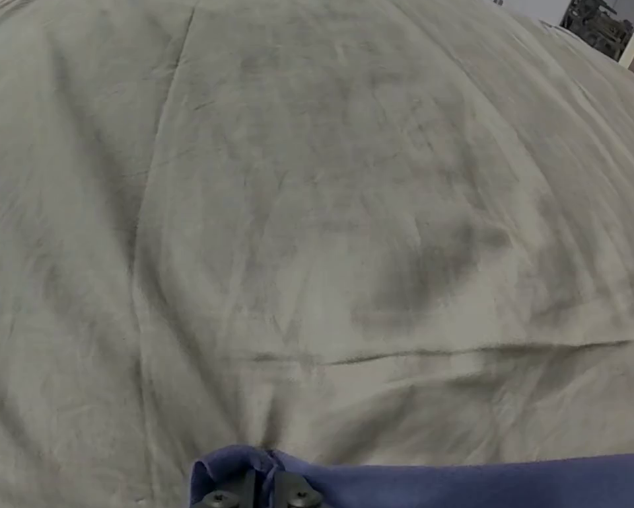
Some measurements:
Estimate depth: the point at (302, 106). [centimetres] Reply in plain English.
The estimated depth of the point at (302, 106) from the camera is 19 centimetres.

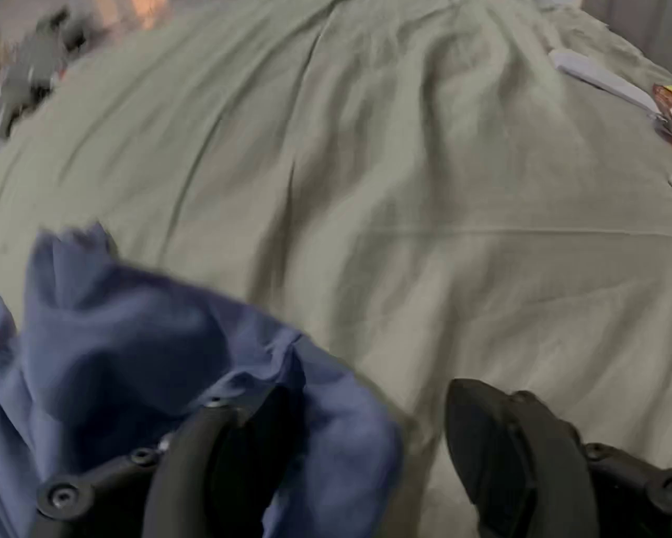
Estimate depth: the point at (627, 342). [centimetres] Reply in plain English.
The estimated depth of the point at (627, 342) from the camera is 9 centimetres.

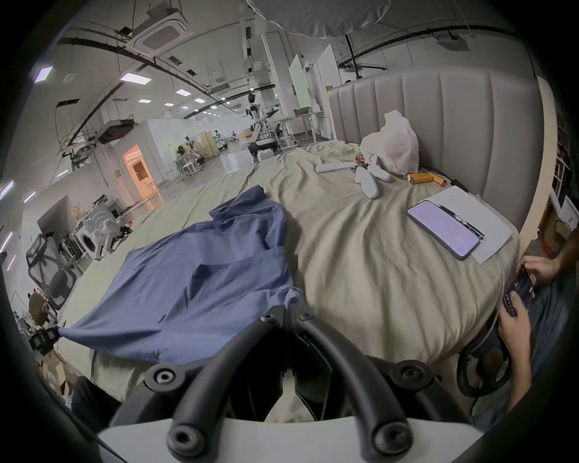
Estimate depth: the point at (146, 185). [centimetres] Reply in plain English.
The estimated depth of the point at (146, 185) from the camera is 523 centimetres.

